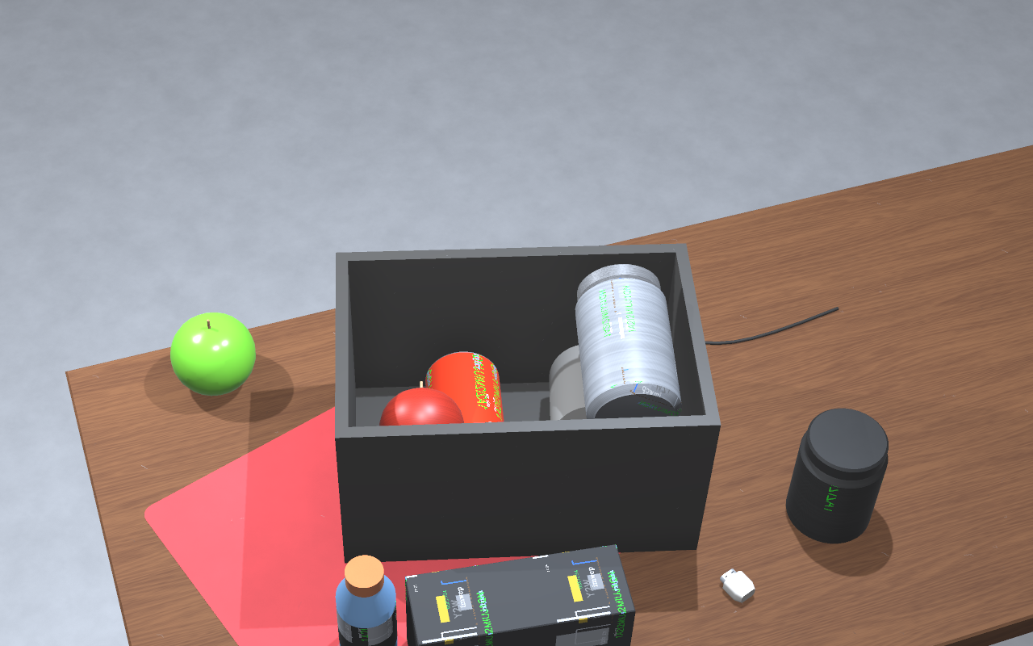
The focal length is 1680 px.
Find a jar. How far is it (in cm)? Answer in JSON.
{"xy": [837, 476], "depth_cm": 137.8}
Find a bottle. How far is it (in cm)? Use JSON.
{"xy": [366, 605], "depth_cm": 129.0}
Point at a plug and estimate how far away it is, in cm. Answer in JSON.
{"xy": [738, 585], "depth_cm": 140.0}
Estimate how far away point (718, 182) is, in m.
2.756
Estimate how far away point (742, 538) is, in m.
1.449
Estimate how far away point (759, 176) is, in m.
2.769
